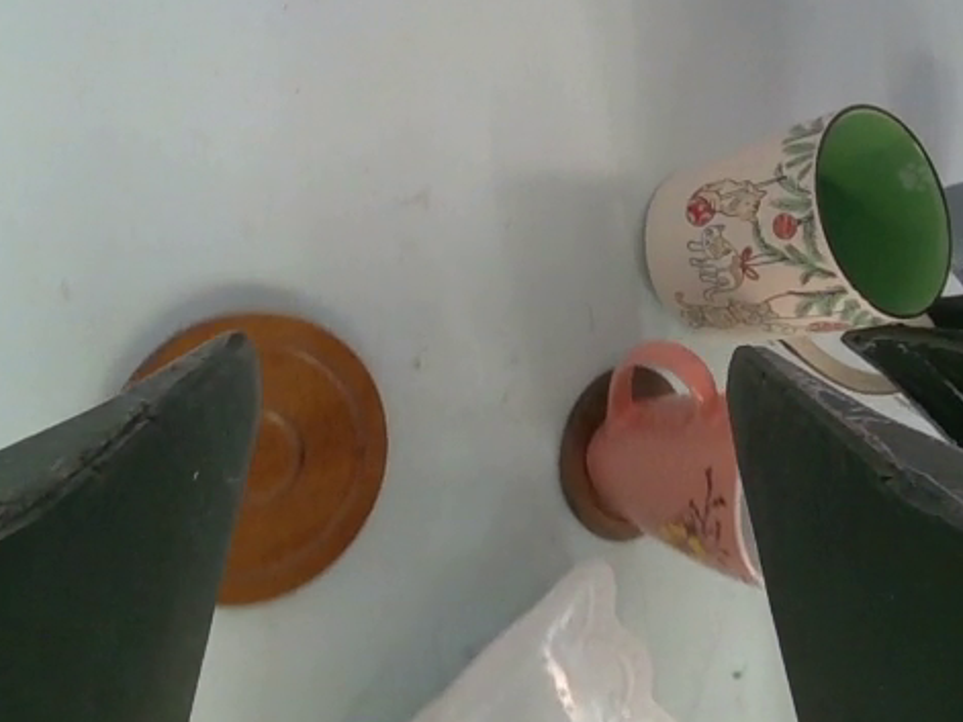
### How wide is the mug at (796, 236) where the fingers would close on it? Give it in centimeters. Roughly is fine. Answer in JSON.
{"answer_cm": 9}

### What is the maximum extent of the mug at (796, 236)? Give it in centimeters. Roughly is fine. Answer in JSON.
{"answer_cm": 15}

### How far back from the lens is the coaster at (315, 477)? Give it in centimeters. Roughly is fine. Answer in JSON.
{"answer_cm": 35}

### How far is the mug at (796, 236) from where the picture was taken? Give it in centimeters. Roughly is fine. Answer in JSON.
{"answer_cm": 39}

